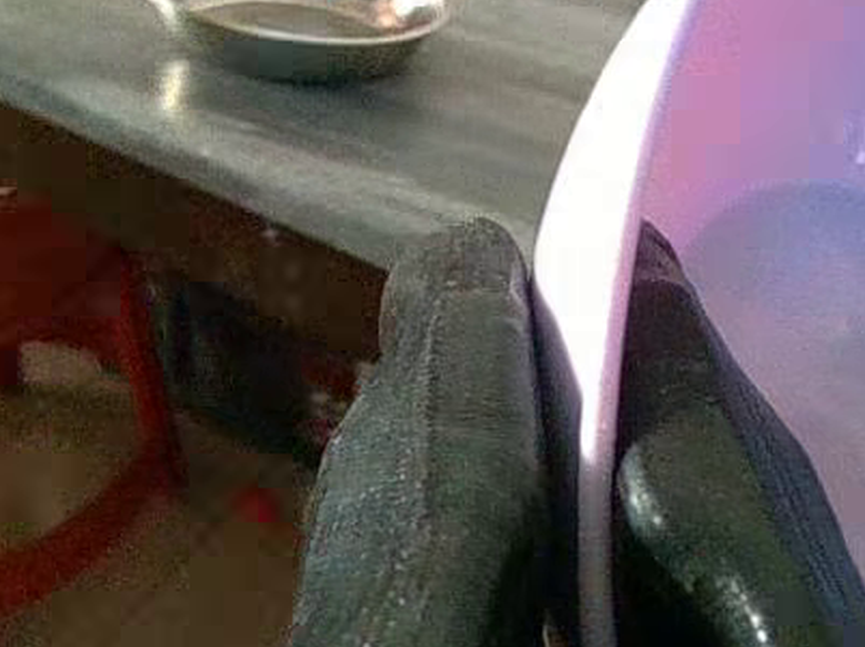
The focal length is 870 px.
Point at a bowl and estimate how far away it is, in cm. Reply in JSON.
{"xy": [280, 9], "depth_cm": 43.0}
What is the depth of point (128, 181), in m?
0.35
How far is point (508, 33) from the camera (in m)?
0.48
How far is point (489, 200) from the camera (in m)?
0.32
